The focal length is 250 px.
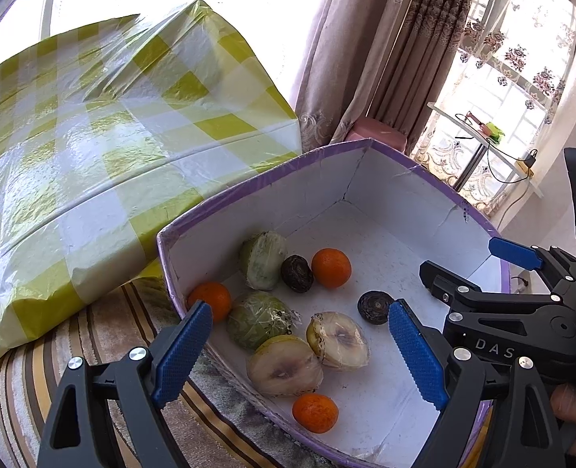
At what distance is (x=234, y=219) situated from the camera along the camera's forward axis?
0.208 meters

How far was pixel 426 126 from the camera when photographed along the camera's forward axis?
4.031 feet

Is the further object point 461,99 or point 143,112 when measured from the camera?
point 461,99

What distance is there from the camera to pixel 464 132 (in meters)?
1.233

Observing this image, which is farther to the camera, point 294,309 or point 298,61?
point 298,61

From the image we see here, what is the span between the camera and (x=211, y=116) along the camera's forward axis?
27.5 cm

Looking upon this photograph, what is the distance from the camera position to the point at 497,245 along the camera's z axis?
167 mm

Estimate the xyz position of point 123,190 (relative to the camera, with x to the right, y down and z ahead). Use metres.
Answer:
(-0.133, -0.036, 0.166)

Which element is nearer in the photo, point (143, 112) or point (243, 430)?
point (243, 430)

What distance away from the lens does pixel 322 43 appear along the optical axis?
77.8 cm

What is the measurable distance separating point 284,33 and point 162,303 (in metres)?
1.058

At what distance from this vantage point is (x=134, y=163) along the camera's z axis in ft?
0.621

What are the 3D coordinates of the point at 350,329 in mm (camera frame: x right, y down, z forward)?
(58, 91, 218)

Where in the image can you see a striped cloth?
(27,377)

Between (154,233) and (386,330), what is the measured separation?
0.252m

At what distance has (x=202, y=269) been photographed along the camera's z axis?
0.211 meters

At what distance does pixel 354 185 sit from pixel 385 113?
1.259 meters

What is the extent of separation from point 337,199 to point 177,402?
34.0 cm
